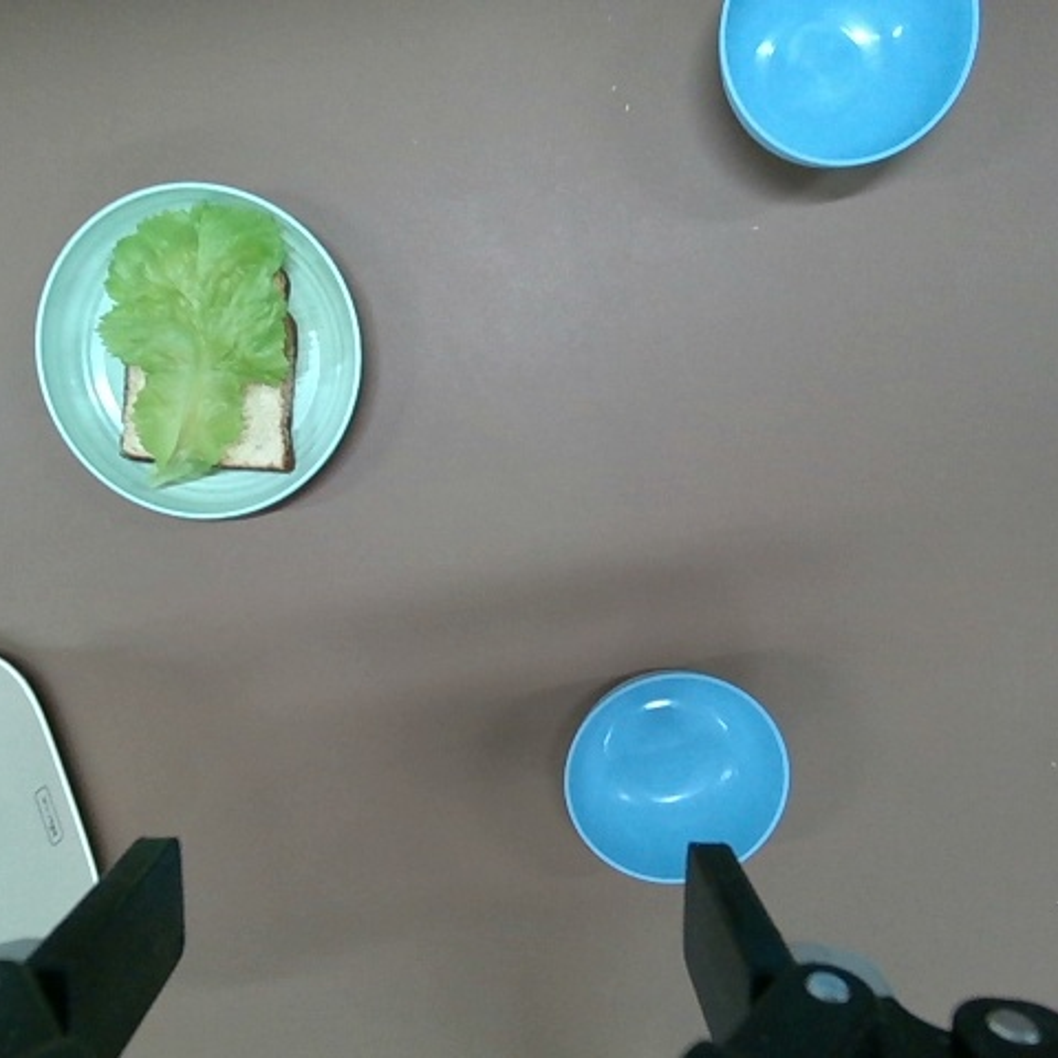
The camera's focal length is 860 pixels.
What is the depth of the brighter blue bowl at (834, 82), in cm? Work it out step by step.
Real size ≈ 12.6 cm
Edge pixels: (724, 83), (964, 83)
Size in pixels = 964 - 724 = 240 px
Distance = focal length * real size / size in pixels = 860 * 12.6 / 240 = 45.1 cm
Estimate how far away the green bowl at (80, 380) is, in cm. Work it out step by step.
Real size ≈ 20.0 cm
Edge pixels: (198, 184), (198, 519)
Size in pixels = 519 - 184 = 335 px
Distance = focal length * real size / size in pixels = 860 * 20.0 / 335 = 51.3 cm
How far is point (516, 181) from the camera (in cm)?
51.3
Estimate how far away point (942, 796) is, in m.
0.566
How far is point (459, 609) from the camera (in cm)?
55.7
